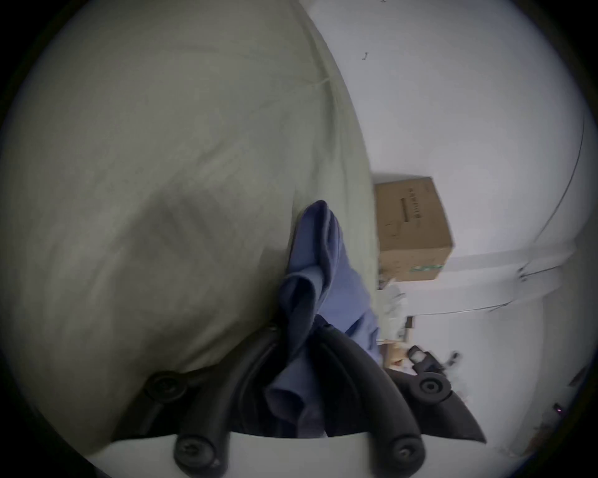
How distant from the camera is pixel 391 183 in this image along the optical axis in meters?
1.211

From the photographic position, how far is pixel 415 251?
34.62 inches

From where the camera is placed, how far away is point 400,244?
0.935 meters

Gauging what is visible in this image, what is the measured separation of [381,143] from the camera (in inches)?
38.10

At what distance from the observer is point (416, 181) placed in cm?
110.5

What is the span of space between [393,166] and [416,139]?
27.5 centimetres

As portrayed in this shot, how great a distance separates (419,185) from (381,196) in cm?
31.3

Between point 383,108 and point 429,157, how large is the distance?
0.480 m

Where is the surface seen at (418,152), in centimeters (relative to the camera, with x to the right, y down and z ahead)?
(80.9, -59.1, 92.8)

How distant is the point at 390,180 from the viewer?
120.2cm

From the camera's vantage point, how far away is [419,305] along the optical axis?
2460mm

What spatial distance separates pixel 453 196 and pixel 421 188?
0.425m

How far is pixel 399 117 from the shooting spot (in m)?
0.778

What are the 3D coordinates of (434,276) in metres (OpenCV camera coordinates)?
(1.025, 0.281, 1.070)

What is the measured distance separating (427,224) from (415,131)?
59.4 centimetres

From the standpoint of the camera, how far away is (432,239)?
84.3 centimetres

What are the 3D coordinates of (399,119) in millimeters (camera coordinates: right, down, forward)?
(599, -722, 784)
